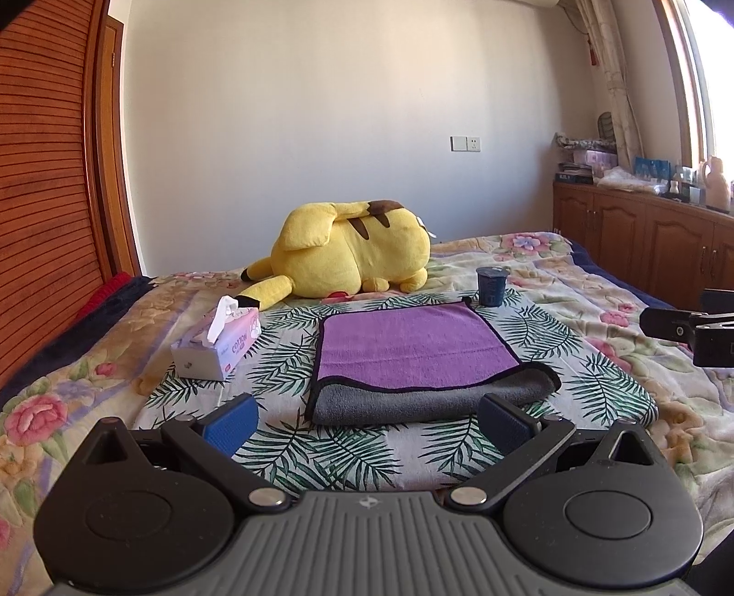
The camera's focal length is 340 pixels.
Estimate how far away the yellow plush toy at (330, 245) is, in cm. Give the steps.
Physical span ≈ 21.6 cm
Edge pixels: (325, 202), (336, 292)
Span in the image = √((336 - 325)² + (292 - 202)²) = 91 px
Depth = focal length · physical span / span in the image = 340 · 21.6 / 91 = 80.7 cm
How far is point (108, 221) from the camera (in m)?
0.734
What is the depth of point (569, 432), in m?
0.080
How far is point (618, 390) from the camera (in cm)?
35.9
